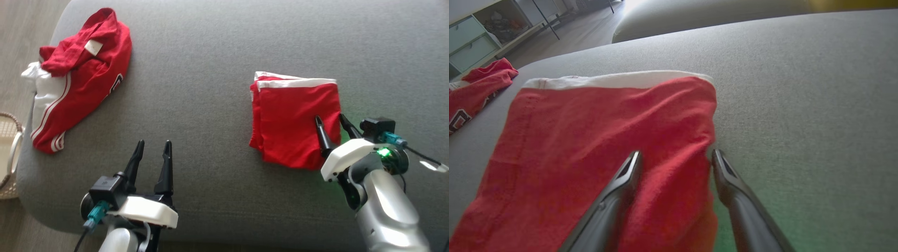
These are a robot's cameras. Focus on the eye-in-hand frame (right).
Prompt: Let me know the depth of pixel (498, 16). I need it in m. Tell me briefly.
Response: From the viewpoint of this photo, pixel (498, 16) is 1.736m away.

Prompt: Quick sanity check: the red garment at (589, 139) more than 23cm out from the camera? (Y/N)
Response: N

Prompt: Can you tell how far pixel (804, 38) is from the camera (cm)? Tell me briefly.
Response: The camera sees pixel (804, 38) at a depth of 20.9cm.

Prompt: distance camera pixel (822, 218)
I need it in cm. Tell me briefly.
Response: Pixel (822, 218) has a depth from the camera of 9.4cm.

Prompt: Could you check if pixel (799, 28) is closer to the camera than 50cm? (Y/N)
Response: Y

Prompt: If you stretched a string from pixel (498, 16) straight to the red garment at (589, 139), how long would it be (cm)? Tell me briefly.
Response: The Euclidean distance from pixel (498, 16) to the red garment at (589, 139) measures 271.0cm.

